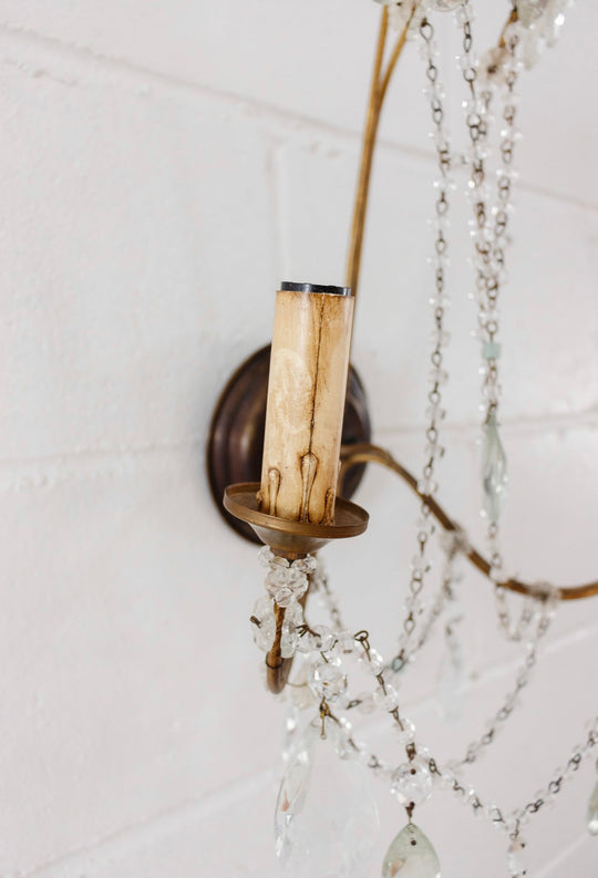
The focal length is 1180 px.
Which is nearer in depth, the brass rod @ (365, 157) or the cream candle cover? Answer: cream candle cover
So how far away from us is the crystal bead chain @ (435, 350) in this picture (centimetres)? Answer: 57.5
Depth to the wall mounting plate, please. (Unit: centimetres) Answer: 55.6
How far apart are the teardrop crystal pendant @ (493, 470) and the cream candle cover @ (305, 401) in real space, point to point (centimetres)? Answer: 15.0
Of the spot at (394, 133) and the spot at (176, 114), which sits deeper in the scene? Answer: spot at (394, 133)
